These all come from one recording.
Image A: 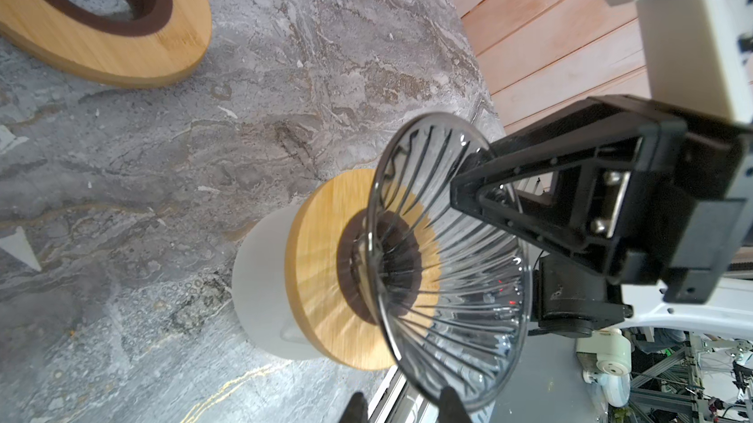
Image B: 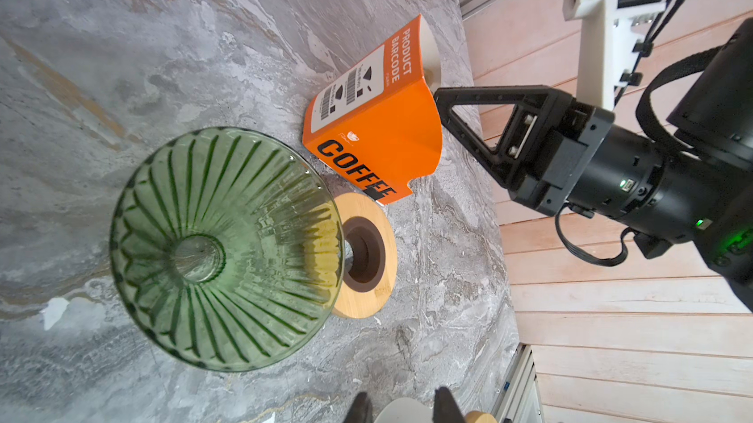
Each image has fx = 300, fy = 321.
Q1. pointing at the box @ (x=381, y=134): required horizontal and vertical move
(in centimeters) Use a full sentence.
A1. Move the gripper 1.3 centimetres to the left and 4.8 centimetres up.

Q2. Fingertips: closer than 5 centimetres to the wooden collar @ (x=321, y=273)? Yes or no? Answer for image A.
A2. no

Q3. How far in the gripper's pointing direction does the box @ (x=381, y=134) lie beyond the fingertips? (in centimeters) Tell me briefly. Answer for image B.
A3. About 17.6 centimetres, forward only.

